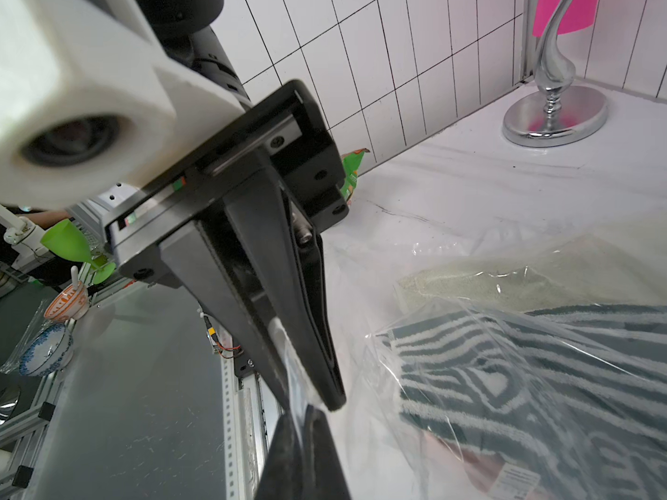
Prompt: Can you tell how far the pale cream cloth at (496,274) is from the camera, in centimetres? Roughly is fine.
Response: 47

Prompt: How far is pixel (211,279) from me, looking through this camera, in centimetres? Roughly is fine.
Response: 12

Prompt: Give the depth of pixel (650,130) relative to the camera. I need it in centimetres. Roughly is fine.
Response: 56

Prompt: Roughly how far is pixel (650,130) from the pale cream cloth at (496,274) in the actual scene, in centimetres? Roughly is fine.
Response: 36

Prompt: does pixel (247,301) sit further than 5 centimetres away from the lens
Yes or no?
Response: Yes

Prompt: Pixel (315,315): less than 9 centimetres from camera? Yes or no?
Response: No

